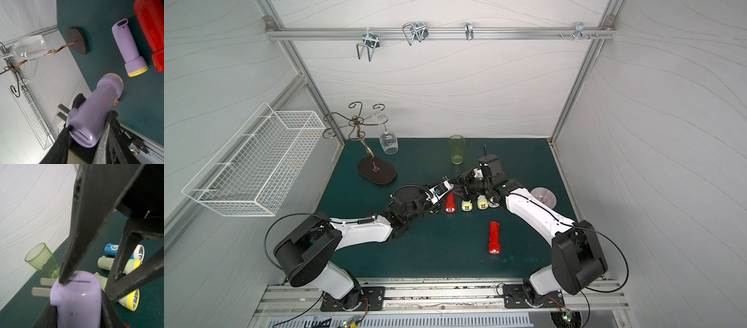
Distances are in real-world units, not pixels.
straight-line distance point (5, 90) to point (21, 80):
11.8 cm
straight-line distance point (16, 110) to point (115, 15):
76.3 cm
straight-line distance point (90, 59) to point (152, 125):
34.9 cm
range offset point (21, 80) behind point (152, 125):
36.7 cm
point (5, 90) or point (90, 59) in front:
point (90, 59)
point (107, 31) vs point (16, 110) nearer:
point (107, 31)
